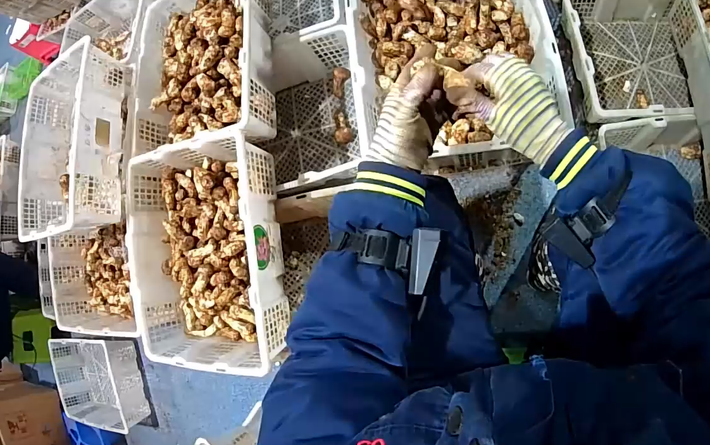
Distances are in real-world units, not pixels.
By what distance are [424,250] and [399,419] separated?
17.4 cm

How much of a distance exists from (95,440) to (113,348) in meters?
0.531

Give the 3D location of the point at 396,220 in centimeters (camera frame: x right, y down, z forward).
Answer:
(4.1, -0.2, 38.7)

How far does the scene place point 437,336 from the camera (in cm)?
42.7

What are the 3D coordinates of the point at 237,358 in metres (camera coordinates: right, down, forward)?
(-0.249, 0.289, 0.761)

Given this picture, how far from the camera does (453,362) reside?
44.4 cm

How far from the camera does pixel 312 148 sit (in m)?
1.018

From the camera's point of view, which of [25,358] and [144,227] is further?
[25,358]

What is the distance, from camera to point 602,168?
31.6 cm

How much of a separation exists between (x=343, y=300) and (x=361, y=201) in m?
0.098

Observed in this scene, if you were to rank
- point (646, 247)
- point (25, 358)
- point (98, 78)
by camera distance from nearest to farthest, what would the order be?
point (646, 247) → point (98, 78) → point (25, 358)

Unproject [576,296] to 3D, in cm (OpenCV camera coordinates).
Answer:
(28.5, 9.7, 43.4)

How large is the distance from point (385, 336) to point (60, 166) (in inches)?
42.73

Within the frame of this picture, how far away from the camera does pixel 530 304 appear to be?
0.831 m

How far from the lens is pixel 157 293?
84.9 centimetres

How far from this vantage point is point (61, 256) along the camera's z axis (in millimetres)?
1006

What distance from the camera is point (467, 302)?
464 millimetres

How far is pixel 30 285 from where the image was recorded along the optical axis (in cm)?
137.7

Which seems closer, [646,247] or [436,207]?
[646,247]

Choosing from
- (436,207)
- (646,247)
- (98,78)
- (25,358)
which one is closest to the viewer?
(646,247)

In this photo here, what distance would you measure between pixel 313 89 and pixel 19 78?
90.77 inches

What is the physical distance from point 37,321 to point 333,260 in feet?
5.514

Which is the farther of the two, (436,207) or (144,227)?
(144,227)
